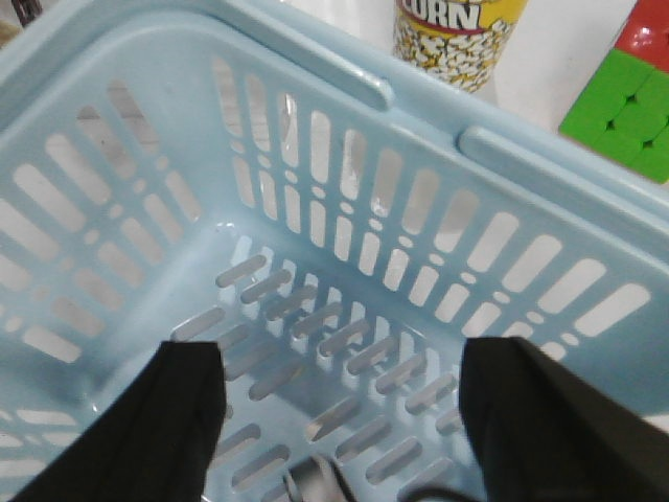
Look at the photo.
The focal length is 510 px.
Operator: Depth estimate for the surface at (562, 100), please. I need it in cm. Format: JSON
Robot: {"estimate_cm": 43.2}
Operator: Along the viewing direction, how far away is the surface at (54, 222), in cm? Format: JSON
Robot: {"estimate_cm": 25.2}
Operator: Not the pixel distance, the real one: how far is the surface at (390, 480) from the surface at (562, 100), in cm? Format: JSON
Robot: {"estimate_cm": 32.7}
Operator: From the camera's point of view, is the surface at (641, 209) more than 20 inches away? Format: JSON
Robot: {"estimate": false}
